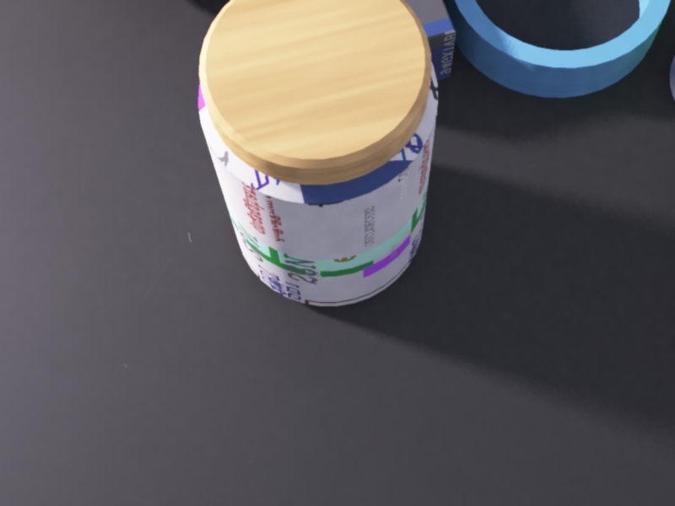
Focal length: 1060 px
How far apart are the jar at column 321, row 139 and point column 337, row 106 in real space, point to point (inches)?
About 0.4 in apart.
Give me the range from the camera to the jar at column 321, row 139. [inches]
Maybe 11.8 in.
How much more remote from the camera is point column 587, row 319 than point column 221, row 141 (inches)?
by 3.5 in
What's the distance from my viewpoint to point column 254, row 369 (inches)?
About 16.0 in.
Length of the straight line joining point column 254, row 369 and point column 33, row 92 (inches)?
It's about 6.1 in.
Tell me how far it is between point column 396, row 8 and point column 587, row 319. [inches]
The distance is about 6.2 in.
Work out which of point column 539, row 104 and point column 337, row 106 is closer to the camera.
Point column 337, row 106 is nearer.
